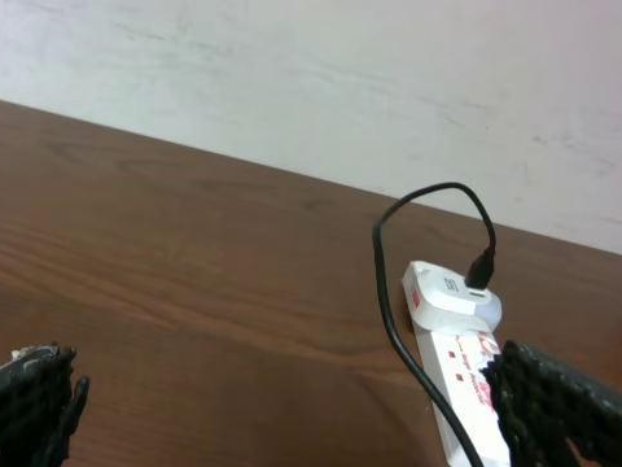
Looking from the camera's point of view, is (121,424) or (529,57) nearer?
(121,424)

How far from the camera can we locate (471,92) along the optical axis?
1.854 ft

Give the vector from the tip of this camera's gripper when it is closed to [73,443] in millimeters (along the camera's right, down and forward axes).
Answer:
(-122, 81, 124)

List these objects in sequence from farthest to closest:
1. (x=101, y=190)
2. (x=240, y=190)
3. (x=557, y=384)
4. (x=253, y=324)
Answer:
1. (x=240, y=190)
2. (x=101, y=190)
3. (x=253, y=324)
4. (x=557, y=384)

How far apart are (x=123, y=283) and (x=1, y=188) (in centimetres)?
19.4

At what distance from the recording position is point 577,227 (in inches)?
26.07

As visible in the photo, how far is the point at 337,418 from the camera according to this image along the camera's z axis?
279 millimetres

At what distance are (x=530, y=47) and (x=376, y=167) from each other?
0.236 metres

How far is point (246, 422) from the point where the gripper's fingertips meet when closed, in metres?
0.186

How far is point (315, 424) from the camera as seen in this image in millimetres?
271

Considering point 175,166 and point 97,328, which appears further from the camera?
point 175,166

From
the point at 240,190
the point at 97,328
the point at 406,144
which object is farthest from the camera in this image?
the point at 406,144

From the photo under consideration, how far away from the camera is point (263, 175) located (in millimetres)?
572

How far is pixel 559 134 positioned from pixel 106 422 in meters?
0.623

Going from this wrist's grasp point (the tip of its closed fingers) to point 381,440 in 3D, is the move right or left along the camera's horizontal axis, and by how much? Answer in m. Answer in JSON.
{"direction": "right", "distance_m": 0.053}

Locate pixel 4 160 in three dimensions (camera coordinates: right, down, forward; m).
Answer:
(-0.347, -0.083, 0.444)

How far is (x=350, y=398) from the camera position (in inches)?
11.62

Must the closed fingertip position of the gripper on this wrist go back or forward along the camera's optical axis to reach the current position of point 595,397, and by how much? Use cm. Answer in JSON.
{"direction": "back", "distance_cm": 2.3}

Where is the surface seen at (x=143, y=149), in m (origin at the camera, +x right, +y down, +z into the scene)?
(-0.228, -0.114, 0.552)

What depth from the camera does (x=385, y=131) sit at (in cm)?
59.4

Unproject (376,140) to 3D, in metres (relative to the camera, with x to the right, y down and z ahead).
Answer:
(0.090, -0.130, 0.601)

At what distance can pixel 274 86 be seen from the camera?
566 mm

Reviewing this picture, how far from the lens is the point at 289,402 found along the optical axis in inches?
11.01

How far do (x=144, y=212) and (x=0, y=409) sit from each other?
0.382m

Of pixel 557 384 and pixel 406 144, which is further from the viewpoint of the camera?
pixel 406 144

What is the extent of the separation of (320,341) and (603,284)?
0.428m

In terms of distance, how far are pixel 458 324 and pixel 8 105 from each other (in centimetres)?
65.5
